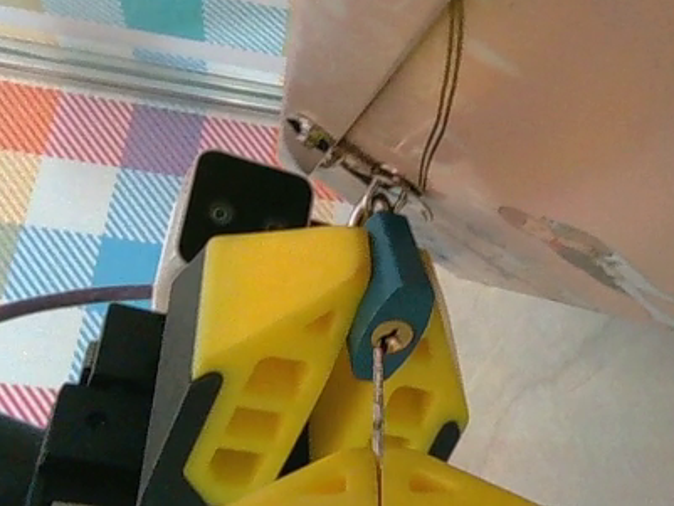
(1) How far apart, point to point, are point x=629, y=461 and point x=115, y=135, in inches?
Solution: About 28.3in, straight-line.
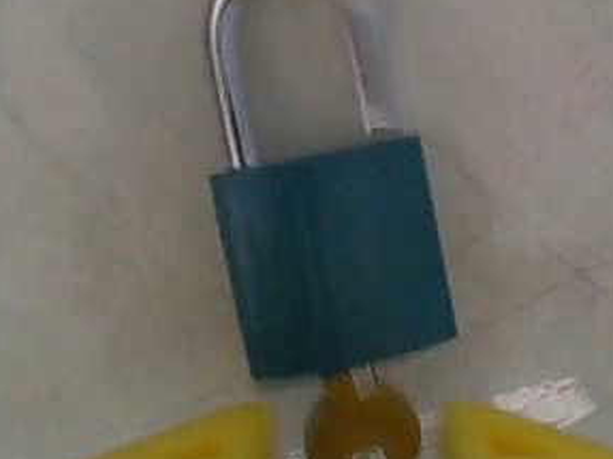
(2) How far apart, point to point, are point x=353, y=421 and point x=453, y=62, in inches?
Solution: About 1.8in, straight-line.
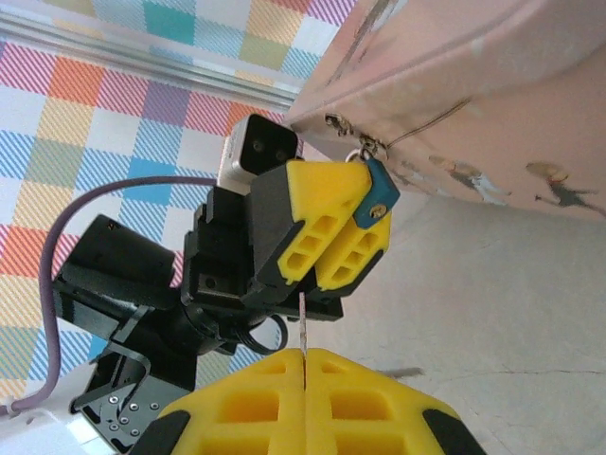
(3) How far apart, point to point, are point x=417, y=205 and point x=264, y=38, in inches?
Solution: About 20.1in, straight-line.
